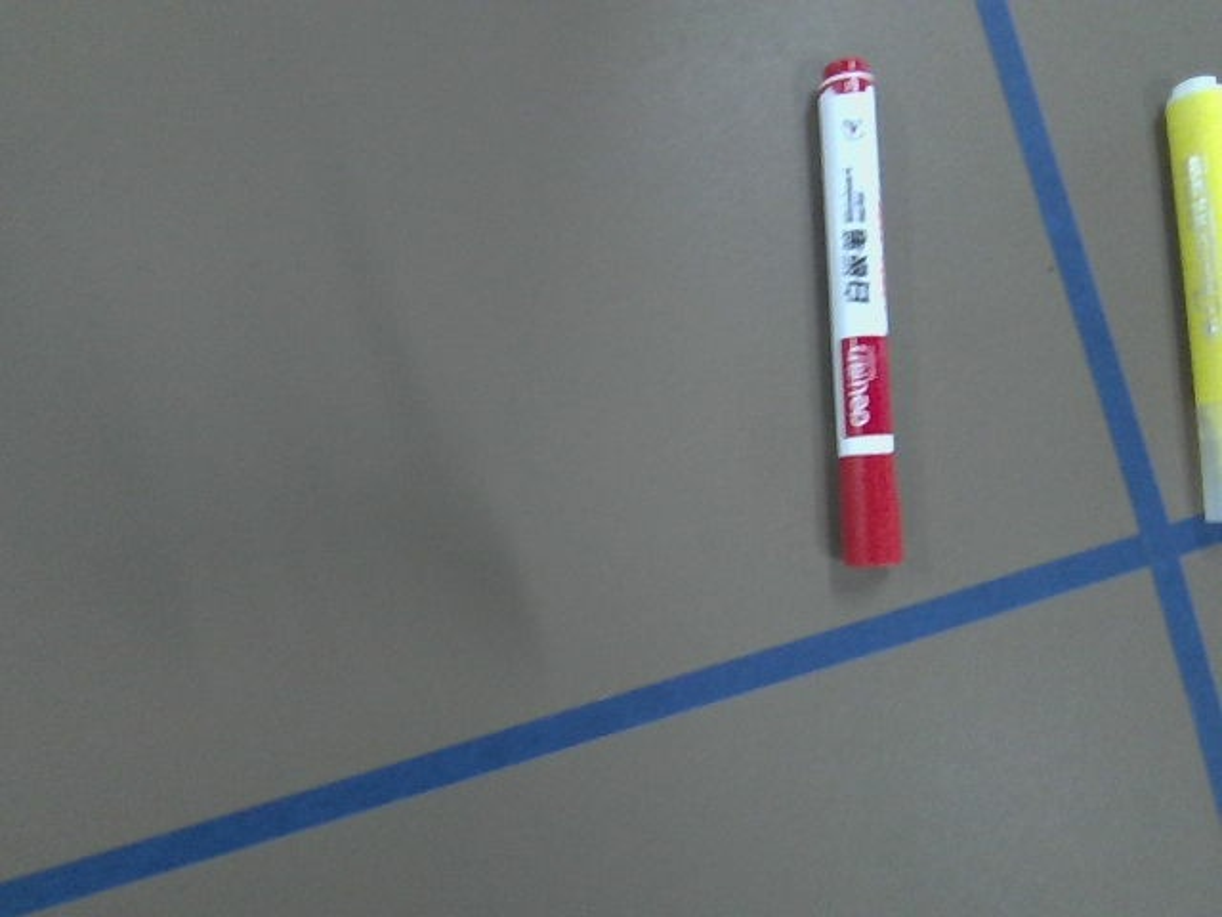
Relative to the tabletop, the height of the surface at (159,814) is 0.000 meters.
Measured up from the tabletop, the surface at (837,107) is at 0.016 meters.
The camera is 0.250 meters above the tabletop.
